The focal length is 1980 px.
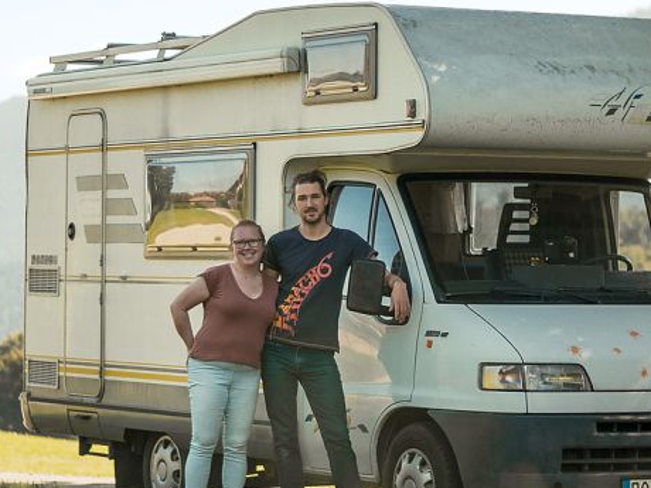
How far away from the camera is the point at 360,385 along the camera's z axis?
1200 cm

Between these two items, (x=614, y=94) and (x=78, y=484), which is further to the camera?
(x=78, y=484)

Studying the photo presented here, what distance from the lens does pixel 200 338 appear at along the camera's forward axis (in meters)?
11.6

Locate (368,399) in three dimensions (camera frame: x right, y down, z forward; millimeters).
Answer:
(259, 935, 11901)

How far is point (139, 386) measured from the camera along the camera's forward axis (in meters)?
13.8

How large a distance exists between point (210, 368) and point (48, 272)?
3.69 m

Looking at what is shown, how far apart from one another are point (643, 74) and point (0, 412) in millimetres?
55700

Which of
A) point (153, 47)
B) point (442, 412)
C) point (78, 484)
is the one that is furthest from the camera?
point (78, 484)

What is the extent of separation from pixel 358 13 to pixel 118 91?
283cm

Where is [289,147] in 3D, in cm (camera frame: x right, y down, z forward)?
(-23, -61, 1251)

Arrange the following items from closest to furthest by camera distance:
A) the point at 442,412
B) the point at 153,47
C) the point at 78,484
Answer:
the point at 442,412
the point at 153,47
the point at 78,484

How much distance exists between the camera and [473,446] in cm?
1111

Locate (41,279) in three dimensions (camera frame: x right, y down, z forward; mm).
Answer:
(-2143, 267, 15009)

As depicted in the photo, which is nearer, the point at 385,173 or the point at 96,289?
the point at 385,173

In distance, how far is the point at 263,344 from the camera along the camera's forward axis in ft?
38.3

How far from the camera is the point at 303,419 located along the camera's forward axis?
1249 centimetres

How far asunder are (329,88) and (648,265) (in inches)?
89.5

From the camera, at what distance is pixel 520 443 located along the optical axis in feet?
36.1

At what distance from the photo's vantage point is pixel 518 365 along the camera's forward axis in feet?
36.0

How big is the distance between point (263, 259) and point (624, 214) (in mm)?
2471

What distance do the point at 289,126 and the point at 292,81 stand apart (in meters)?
0.29

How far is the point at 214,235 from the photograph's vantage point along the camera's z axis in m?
13.2

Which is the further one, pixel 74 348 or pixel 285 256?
pixel 74 348
